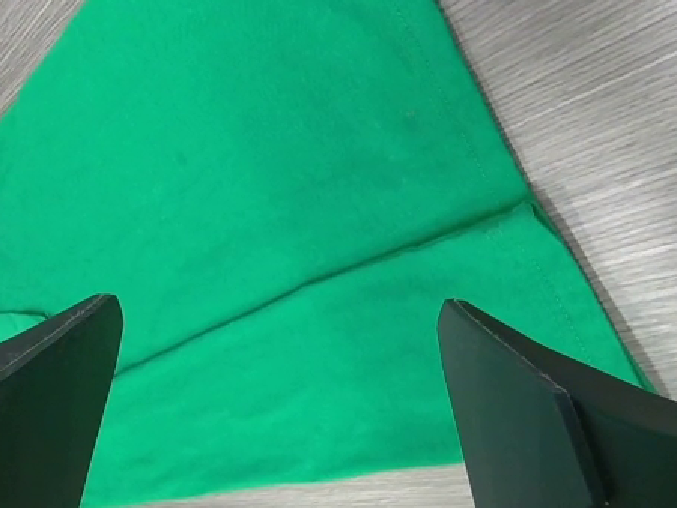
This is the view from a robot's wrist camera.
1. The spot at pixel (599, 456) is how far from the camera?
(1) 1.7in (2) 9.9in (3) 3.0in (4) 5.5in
(3)
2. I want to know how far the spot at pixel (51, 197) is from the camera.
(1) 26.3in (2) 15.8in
(2)
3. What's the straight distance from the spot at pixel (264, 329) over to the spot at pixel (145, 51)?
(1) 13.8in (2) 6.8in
(2)
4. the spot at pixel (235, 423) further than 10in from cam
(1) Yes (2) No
(1)
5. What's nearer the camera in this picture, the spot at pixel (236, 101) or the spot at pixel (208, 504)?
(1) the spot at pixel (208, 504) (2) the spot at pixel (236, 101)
(2)
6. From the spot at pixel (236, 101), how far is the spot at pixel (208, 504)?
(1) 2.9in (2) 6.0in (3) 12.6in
(3)
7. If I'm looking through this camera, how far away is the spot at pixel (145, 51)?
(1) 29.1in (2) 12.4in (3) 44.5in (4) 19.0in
(2)
